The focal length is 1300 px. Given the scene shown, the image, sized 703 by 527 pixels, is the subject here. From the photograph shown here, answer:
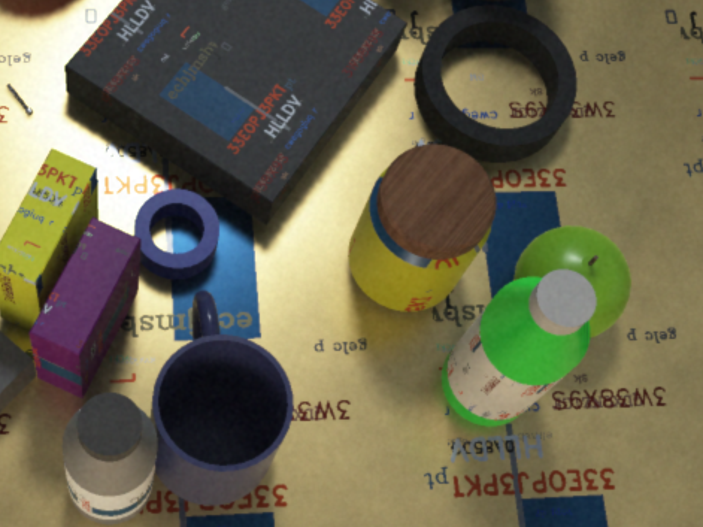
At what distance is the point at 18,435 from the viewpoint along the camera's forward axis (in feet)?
2.349

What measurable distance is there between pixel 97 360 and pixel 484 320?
21.5 cm

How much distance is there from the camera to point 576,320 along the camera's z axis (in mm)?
639

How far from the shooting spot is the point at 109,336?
72.5 centimetres

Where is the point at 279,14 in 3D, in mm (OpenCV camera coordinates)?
(-44, -153, 804)

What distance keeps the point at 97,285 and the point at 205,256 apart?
0.098 metres

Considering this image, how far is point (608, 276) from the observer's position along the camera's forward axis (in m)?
0.746

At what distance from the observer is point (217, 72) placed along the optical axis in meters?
0.782

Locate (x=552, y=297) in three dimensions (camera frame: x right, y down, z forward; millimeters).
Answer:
(98, 17, 641)

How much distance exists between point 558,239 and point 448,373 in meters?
0.100

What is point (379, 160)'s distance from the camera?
817 millimetres

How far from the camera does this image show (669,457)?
77.8cm

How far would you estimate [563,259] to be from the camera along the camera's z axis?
746 mm

